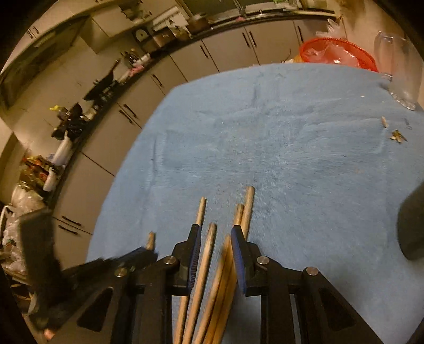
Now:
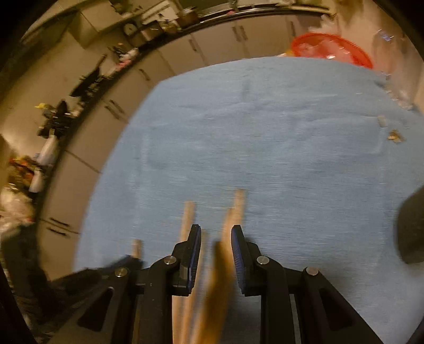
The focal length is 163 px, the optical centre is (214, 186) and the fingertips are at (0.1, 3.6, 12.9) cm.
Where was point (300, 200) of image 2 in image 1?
[305, 197]
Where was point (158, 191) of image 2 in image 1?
[172, 189]
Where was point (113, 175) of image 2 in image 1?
[129, 175]
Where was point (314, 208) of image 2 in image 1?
[318, 205]
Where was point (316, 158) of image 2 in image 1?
[320, 158]
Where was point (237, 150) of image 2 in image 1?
[247, 152]
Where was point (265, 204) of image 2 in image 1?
[272, 200]
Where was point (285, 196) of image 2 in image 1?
[291, 194]
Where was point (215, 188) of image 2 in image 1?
[226, 186]
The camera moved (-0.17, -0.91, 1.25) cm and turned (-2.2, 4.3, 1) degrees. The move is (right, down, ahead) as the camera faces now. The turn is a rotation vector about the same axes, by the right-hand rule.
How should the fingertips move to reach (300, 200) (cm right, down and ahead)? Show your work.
Same point in image 1: (305, 197)
Lens distortion: large, but it mostly cancels out here
With the camera's turn undone = (305, 197) rotated by (2.2, -4.3, -1) degrees = (290, 189)
Parallax in y = 189 - 200 = -11 px
Pixels from centre = 189 - 186 = 3 px
Depth = (focal length * move down - pixels from centre * move ahead) / parallax = (163 * (-0.91) - 3 * 1.25) / (-11) = (-148.33 - 3.75) / (-11) = -152.08 / (-11) = 13.8 cm
Right of the camera: about 8.2 cm
Down from the camera: about 1.3 cm
Offset = (right, down, depth) - fingertips = (8.2, 1.3, 13.8) - (0.1, 3.6, 12.9) = (8.1, -2.3, 0.9) cm
Between the fingers? no
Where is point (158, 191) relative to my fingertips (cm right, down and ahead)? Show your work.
Same point in image 1: (172, 189)
Lens distortion: small
With the camera's turn undone = (172, 189) rotated by (2.2, -4.3, -1) degrees = (159, 184)
Parallax in y = 184 - 191 = -7 px, too small to triangulate
Estimated depth: about 20.0 cm
Right of the camera: about -7.2 cm
Down from the camera: about 0.6 cm
Offset = (right, down, depth) - fingertips = (-7.2, 0.6, 20.0) - (0.1, 3.6, 12.9) = (-7.3, -3.0, 7.1) cm
Between the fingers? no
